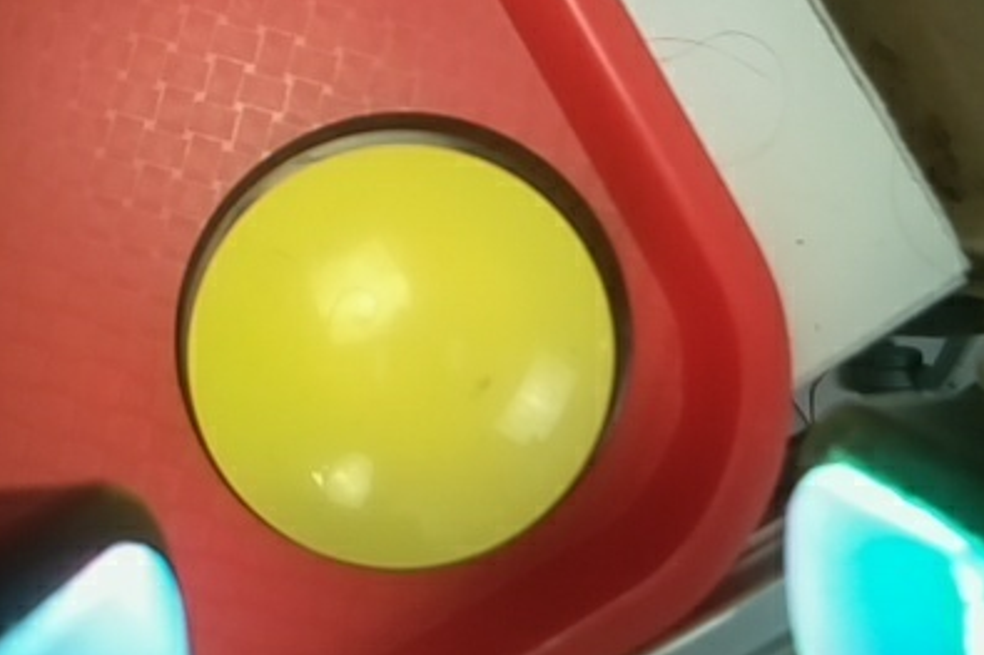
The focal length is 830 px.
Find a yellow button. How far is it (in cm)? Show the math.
Pixel: (399, 339)
Edges: (185, 353), (616, 353)
Span in the image = 616 - 185 = 431 px
True span ~ 6.8 cm
Depth = focal length * true span / span in the image = 830 * 6.8 / 431 = 13.1 cm
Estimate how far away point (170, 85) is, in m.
0.164
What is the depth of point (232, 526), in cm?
16.1
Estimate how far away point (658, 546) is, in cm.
15.7
